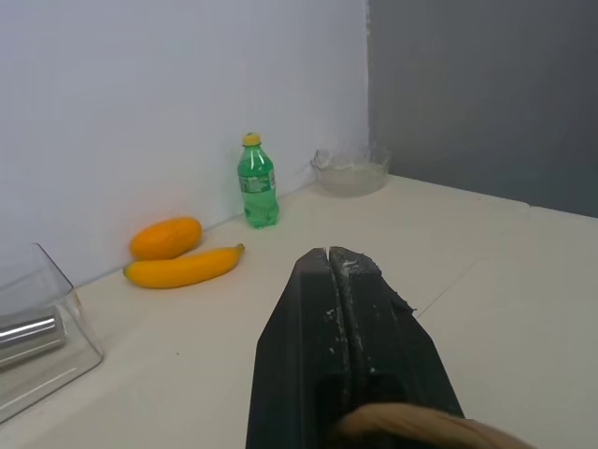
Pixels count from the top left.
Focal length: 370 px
- please estimate depth for the spot at pixel (x=158, y=221)
(a) 45.2 inches
(b) 87.2 inches
(c) 23.4 inches
- c
- How far into the scene is the spot at pixel (x=46, y=195), counting from the camera?
(a) 18.9 inches
(b) 8.8 inches
- a
- When you look at this photo, can you tell me which of the two, the spot at pixel (x=418, y=416) or the spot at pixel (x=220, y=222), is positioned farther away from the camera that took it?
(a) the spot at pixel (x=220, y=222)
(b) the spot at pixel (x=418, y=416)
- a
